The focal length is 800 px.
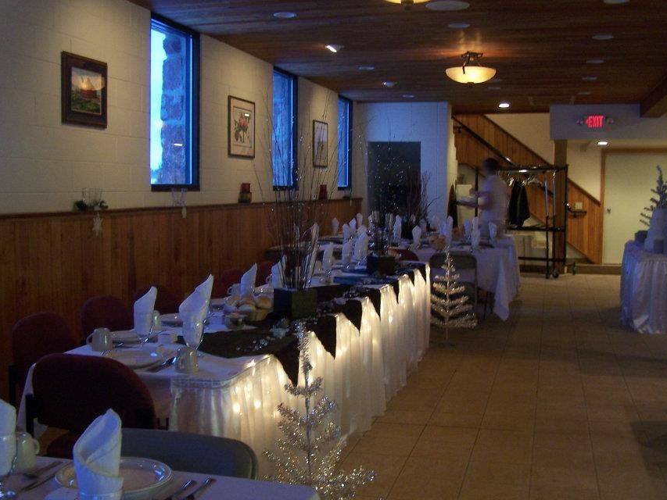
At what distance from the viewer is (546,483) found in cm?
391

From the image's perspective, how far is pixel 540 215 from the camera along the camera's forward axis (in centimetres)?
1505

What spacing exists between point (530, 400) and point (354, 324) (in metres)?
1.68

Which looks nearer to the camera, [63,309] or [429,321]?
[63,309]

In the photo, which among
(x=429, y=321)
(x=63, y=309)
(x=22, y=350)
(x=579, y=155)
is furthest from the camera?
(x=579, y=155)

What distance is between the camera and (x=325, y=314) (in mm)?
4235

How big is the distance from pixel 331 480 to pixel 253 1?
439cm

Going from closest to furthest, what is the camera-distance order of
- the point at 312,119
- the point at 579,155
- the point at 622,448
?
the point at 622,448 < the point at 312,119 < the point at 579,155

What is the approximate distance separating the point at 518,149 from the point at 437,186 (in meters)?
3.14

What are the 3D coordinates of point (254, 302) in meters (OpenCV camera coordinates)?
(-0.40, 0.26, 4.00)

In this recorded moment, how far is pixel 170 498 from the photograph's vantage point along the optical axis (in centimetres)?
168

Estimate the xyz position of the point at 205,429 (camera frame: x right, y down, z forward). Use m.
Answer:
(-0.47, 0.65, 2.92)

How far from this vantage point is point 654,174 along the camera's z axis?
50.6ft

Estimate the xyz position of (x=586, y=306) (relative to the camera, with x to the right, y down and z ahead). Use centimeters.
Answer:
(308, 69, 968)

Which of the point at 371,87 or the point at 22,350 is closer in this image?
the point at 22,350

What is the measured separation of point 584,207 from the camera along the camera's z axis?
15.4 metres

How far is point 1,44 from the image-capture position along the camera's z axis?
190 inches

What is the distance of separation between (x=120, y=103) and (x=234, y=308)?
2800mm

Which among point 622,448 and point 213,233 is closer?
point 622,448

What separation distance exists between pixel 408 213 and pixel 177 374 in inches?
217

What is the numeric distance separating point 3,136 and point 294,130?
5.64 meters

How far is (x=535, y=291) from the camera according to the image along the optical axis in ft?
36.3

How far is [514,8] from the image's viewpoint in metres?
6.20
